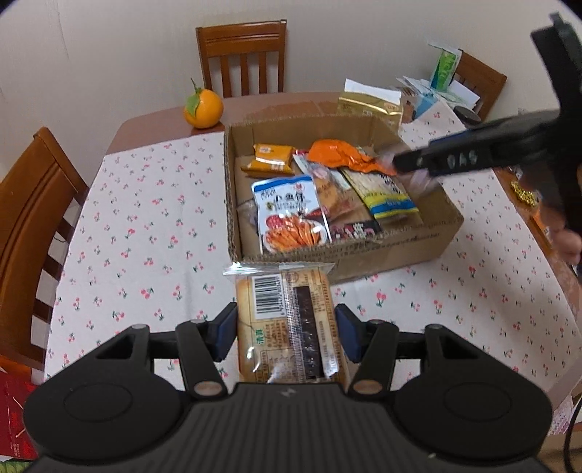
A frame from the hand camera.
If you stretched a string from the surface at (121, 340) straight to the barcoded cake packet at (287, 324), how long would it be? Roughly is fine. That's roughly 0.08 m.
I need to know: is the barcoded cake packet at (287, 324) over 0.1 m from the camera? yes
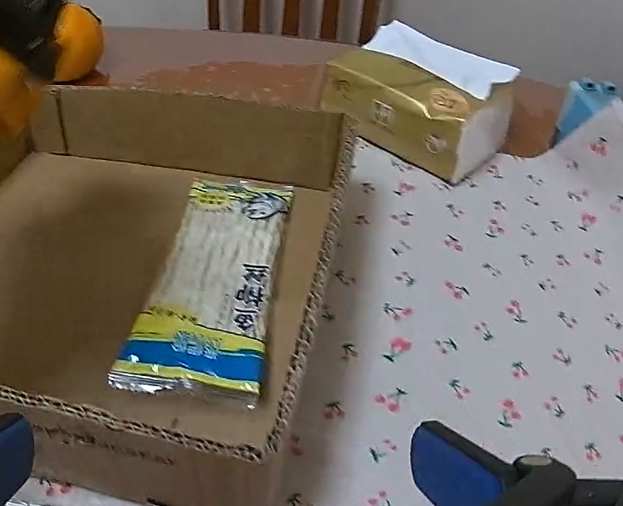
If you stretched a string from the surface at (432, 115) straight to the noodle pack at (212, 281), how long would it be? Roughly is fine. That's roughly 0.21 m.
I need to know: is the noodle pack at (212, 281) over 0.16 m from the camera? yes
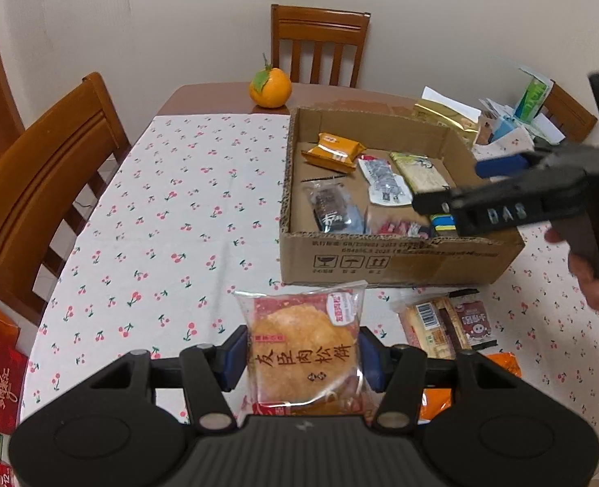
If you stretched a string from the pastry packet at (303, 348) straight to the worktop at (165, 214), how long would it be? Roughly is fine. That's roughly 0.28 m.
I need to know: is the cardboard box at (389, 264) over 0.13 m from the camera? yes
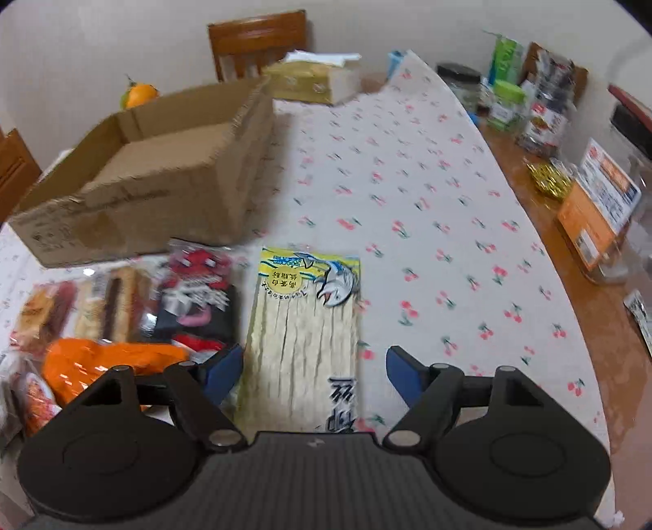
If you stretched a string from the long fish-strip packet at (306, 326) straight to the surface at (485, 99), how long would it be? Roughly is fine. That's roughly 0.47 m.
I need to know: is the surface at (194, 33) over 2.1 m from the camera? no
